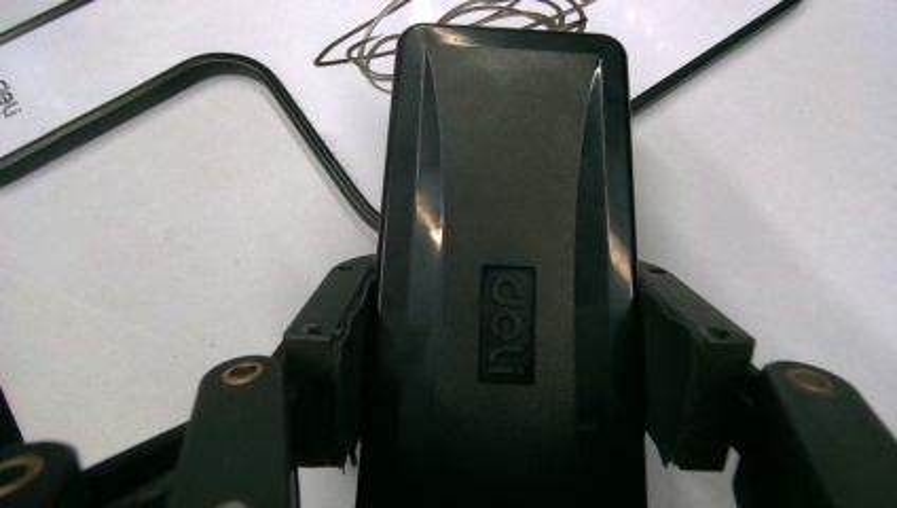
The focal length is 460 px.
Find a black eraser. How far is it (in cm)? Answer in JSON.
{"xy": [504, 263], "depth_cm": 7.5}
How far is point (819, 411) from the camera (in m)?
0.054
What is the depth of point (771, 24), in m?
0.138
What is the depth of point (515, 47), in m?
0.085
